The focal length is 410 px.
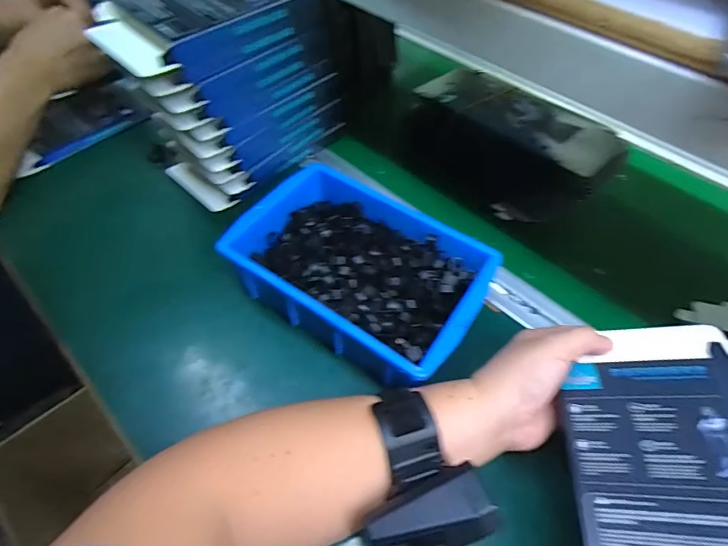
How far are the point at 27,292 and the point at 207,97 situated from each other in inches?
14.75

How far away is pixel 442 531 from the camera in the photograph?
8.39 inches

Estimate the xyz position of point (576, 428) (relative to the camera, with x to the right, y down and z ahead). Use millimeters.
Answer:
(138, 102, 268)

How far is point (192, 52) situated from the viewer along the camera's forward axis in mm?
327

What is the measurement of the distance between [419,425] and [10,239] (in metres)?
0.48

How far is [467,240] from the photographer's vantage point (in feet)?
1.17

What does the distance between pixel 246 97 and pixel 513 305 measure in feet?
1.06

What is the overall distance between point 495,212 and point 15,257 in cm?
54.7

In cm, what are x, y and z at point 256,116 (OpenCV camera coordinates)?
(-10.7, -15.7, 41.1)

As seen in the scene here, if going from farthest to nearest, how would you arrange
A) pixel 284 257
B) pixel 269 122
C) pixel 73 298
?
pixel 73 298 > pixel 269 122 > pixel 284 257

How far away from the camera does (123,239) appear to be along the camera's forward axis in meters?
0.75

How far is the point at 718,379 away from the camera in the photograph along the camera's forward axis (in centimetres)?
26.3

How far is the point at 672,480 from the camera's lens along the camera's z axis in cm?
23.3

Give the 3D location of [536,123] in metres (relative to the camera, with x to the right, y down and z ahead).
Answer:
(0.185, -0.160, 0.441)

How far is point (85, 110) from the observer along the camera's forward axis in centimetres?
57.7

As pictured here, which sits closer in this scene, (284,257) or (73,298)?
(284,257)

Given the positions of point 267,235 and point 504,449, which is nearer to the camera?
point 504,449

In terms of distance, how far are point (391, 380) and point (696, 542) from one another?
0.19 metres

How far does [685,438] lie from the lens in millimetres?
245

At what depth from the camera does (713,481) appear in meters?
0.23

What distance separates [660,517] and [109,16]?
1.750 ft

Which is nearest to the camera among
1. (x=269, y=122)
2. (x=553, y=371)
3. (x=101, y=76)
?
(x=553, y=371)

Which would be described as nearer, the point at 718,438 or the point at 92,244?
the point at 718,438
